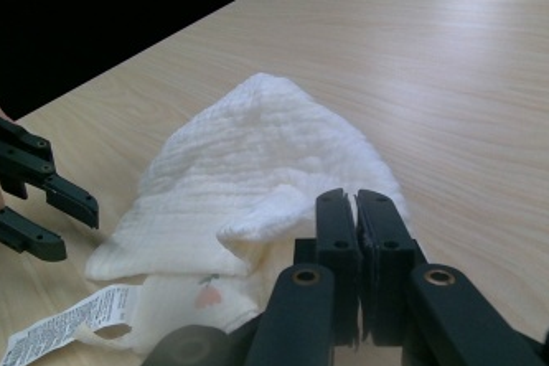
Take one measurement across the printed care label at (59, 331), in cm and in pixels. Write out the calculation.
True size ≈ 8.3 cm
Edges: (4, 356), (137, 297)
Size in pixels = √((137 − 4)² + (356 − 297)²) = 145 px
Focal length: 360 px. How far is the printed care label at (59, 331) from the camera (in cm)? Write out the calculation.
Depth = focal length × true size / size in pixels = 360 × 8.3 / 145 = 20.6 cm
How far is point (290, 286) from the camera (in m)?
0.068
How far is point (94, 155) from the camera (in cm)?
35.9
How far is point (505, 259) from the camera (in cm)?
18.4
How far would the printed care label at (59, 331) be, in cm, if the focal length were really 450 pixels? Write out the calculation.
Depth = focal length × true size / size in pixels = 450 × 8.3 / 145 = 25.8 cm
